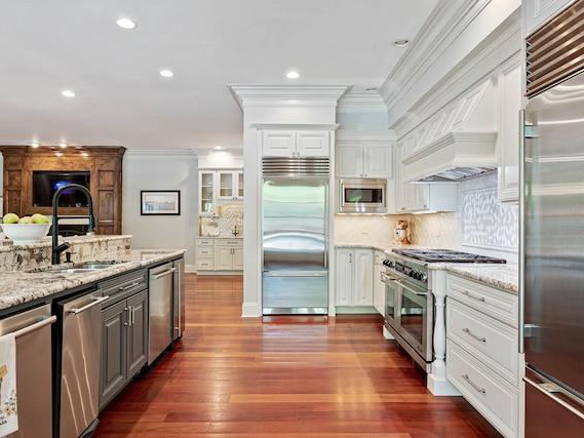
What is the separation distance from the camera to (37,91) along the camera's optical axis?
190 inches

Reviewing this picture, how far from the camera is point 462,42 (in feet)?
9.18

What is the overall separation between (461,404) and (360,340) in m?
1.36

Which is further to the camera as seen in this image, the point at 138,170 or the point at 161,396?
the point at 138,170

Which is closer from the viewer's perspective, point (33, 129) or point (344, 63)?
point (344, 63)

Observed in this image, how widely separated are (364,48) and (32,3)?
277 cm

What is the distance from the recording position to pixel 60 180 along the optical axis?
8.44 m

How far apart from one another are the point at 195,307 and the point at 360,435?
11.8ft

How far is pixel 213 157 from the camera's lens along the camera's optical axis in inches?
332

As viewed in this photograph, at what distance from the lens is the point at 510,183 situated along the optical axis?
7.75ft

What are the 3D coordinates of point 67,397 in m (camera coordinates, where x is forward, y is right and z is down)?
(1.73, -1.03, 0.82)

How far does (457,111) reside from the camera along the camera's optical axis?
3.00 m

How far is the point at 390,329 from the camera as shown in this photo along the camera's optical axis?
362 centimetres

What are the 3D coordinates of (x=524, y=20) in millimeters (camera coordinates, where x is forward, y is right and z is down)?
(1588, 997, -852)

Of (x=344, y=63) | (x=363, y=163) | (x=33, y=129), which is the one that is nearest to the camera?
(x=344, y=63)

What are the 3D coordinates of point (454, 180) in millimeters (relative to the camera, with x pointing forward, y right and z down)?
(3658, 1595, -384)

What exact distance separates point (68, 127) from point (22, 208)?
2998mm

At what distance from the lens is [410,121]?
170 inches

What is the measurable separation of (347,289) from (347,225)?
925mm

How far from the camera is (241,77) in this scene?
14.1ft

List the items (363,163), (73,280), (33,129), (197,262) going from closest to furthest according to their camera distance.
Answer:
(73,280) → (363,163) → (33,129) → (197,262)

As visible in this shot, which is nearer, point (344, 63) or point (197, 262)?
point (344, 63)

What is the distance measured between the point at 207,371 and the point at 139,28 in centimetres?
294
